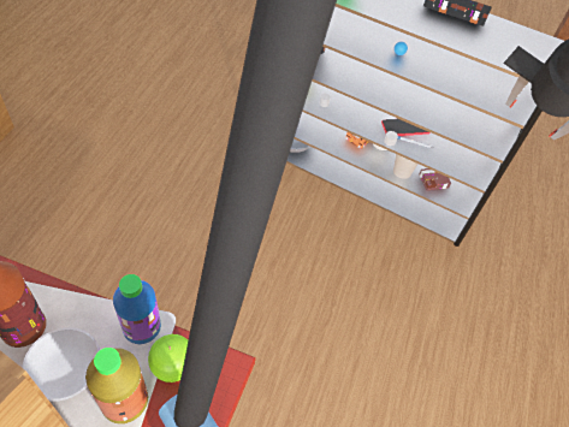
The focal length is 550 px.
- closer to camera (the bowl near <60, 362> vs point <52, 64>): the bowl near <60, 362>
- closer to camera (point <159, 242> vs the bottle near <136, 309>): the bottle near <136, 309>
- closer to camera (point <113, 390> vs point <55, 268>): point <113, 390>
- closer to camera (point <46, 124> vs point <499, 384>): point <499, 384>
